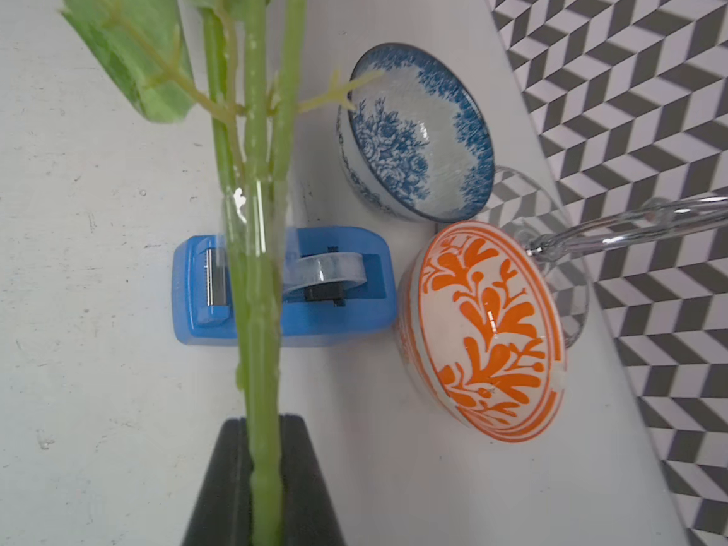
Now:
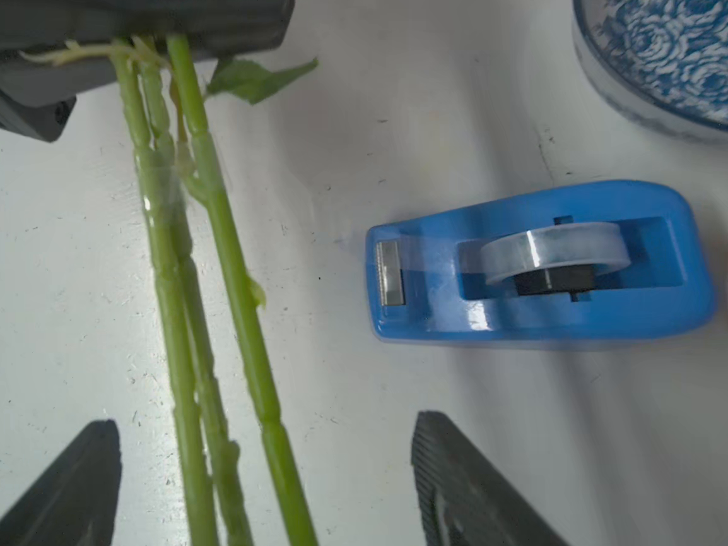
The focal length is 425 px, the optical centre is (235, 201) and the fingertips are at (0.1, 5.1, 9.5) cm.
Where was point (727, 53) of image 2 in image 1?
[395, 165]
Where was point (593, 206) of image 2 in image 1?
[346, 243]
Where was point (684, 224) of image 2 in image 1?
[387, 260]
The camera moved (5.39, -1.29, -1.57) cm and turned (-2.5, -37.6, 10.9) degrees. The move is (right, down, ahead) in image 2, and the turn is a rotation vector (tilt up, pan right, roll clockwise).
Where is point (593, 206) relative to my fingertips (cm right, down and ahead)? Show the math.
Match in image 1: (346, 243)
Lens distortion: small
Corrected for the turn = (346, 243) rotated by (2.5, 37.6, -10.9) degrees = (790, 170)
Disparity in x = 790 − 593 = 197 px
Pixels from centre = 790 − 235 = 555 px
Depth = (focal length × move right − pixels from centre × move ahead) ÷ disparity = (425 × 5.39 − 555 × (-1.57)) ÷ 197 = (2290.75 − (-871.35)) ÷ 197 = 3162.1 ÷ 197 = 16.1 cm
Right of the camera = (x − centre x) × depth ÷ focal length = (593 − 235) × 16.1 ÷ 425 = 13.6 cm
Down from the camera = (y − centre y) × depth ÷ focal length = (206 − 201) × 16.1 ÷ 425 = 0.2 cm
Offset = (right, down, depth) − fingertips = (13.6, 0.2, 16.1) − (0.1, 5.1, 9.5) = (13.5, -4.9, 6.6) cm
Between the fingers? no
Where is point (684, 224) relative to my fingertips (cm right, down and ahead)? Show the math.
Match in image 1: (387, 260)
Lens distortion: small
Corrected for the turn = (387, 260) rotated by (2.5, 37.6, -10.9) degrees = (909, 185)
Disparity in x = 909 − 684 = 225 px
Pixels from centre = 909 − 235 = 674 px
Depth = (focal length × move right − pixels from centre × move ahead) ÷ disparity = (425 × 5.39 − 674 × (-1.57)) ÷ 225 = (2290.75 − (-1058.18)) ÷ 225 = 3348.93 ÷ 225 = 14.9 cm
Right of the camera = (x − centre x) × depth ÷ focal length = (684 − 235) × 14.9 ÷ 425 = 15.7 cm
Down from the camera = (y − centre y) × depth ÷ focal length = (224 − 201) × 14.9 ÷ 425 = 0.8 cm
Offset = (right, down, depth) − fingertips = (15.7, 0.8, 14.9) − (0.1, 5.1, 9.5) = (15.6, -4.3, 5.4) cm
Between the fingers? no
